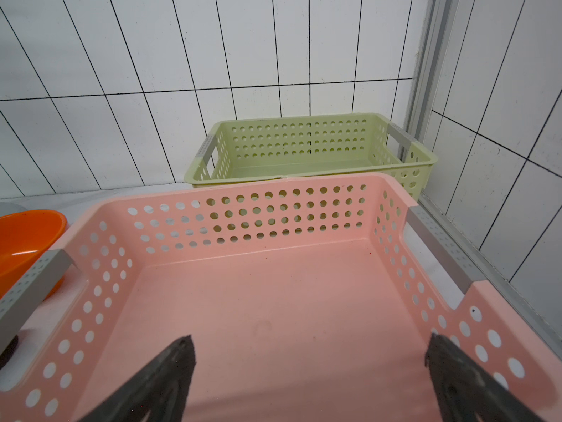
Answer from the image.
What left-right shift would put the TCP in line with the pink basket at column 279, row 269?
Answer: The off-center distance of the pink basket at column 279, row 269 from the gripper centerline is 1.3 inches left.
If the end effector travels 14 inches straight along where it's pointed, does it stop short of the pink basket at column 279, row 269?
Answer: no
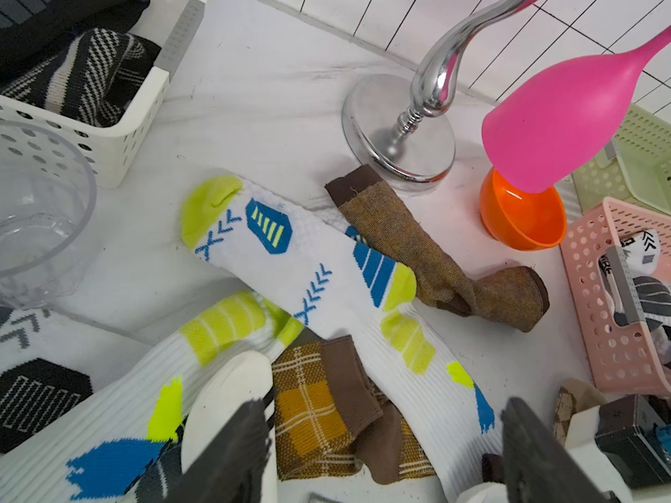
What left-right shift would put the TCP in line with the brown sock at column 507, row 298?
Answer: The off-center distance of the brown sock at column 507, row 298 from the gripper centerline is 5.6 inches right.
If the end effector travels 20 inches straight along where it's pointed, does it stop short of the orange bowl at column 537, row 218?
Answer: no
